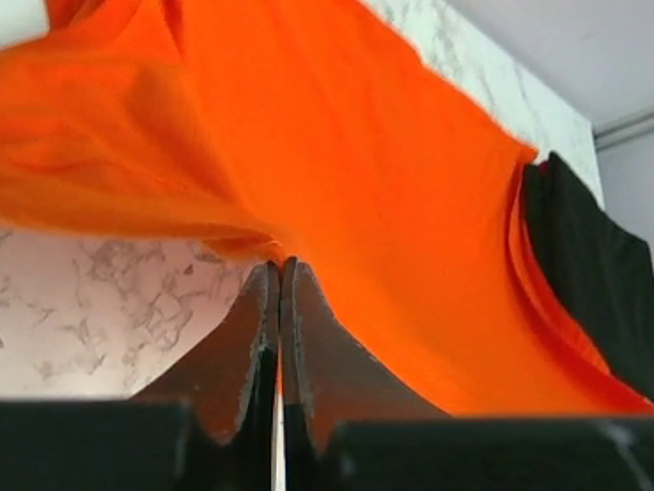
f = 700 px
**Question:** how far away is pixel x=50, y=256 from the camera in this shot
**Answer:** 368 millimetres

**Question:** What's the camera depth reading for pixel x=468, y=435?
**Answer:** 35 millimetres

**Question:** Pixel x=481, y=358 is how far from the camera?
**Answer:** 630 millimetres

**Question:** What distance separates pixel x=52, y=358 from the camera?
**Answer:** 355 millimetres

